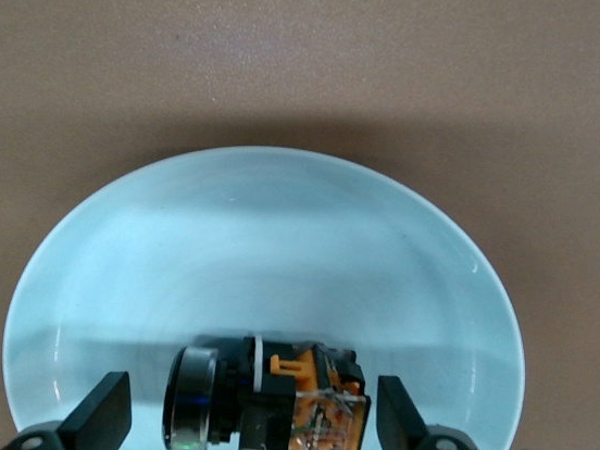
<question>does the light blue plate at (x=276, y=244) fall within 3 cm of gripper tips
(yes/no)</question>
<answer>No</answer>
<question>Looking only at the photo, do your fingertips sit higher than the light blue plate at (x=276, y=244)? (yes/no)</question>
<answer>No</answer>
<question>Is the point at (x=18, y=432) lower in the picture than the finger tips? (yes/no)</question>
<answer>Yes</answer>
